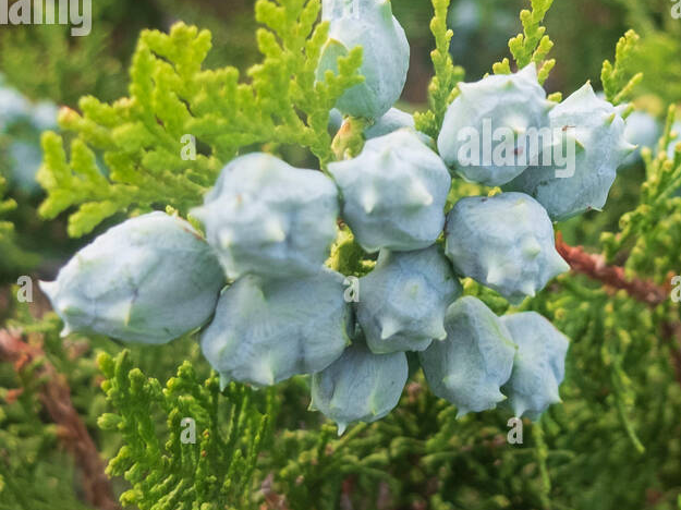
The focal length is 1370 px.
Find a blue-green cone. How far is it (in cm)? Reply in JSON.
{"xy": [138, 281], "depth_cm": 14.0}
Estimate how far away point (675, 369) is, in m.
0.203
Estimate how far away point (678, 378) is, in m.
0.202
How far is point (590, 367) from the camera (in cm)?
19.4
